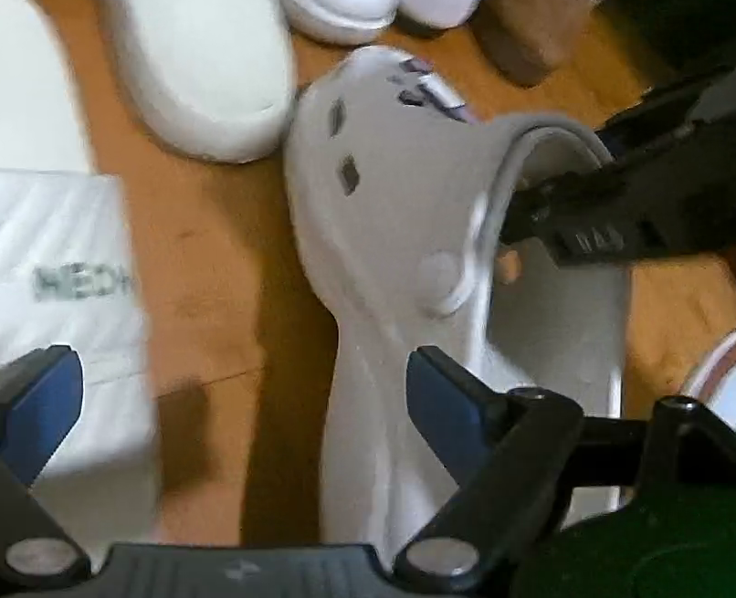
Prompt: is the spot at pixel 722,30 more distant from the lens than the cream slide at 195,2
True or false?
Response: True.

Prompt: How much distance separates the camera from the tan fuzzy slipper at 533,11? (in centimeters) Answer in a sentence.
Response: The depth of the tan fuzzy slipper at 533,11 is 43.8 centimeters.

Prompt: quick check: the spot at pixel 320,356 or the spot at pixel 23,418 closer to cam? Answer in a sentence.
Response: From the camera's viewpoint, the closer of the spot at pixel 320,356 and the spot at pixel 23,418 is the spot at pixel 23,418.

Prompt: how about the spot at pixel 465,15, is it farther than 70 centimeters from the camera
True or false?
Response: False.

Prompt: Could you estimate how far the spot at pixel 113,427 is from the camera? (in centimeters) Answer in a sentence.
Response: The photo places the spot at pixel 113,427 at a depth of 17.2 centimeters.

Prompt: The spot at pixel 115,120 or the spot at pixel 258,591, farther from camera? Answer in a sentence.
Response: Ranking the spot at pixel 115,120 and the spot at pixel 258,591 by depth, the farther comes out as the spot at pixel 115,120.

